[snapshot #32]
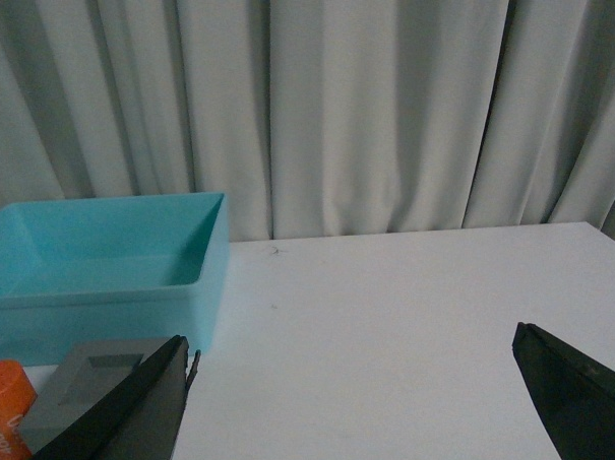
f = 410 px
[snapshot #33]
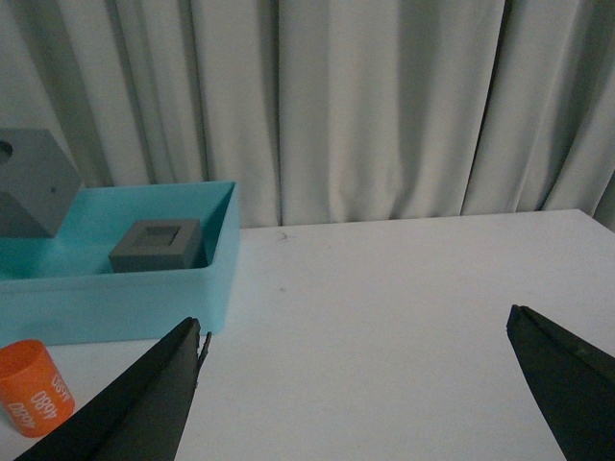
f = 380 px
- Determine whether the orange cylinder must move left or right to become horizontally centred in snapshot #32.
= right
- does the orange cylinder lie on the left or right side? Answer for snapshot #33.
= left
